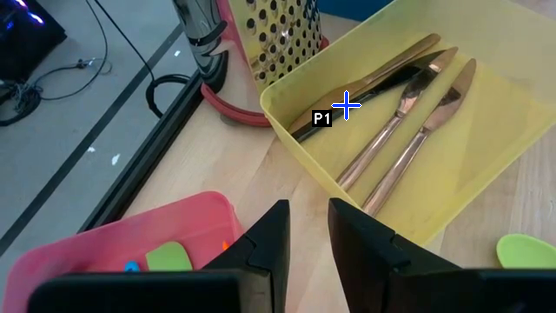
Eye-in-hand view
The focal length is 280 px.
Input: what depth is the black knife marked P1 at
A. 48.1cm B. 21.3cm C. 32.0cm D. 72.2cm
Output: C
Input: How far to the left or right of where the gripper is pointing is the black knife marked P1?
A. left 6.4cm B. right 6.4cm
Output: B
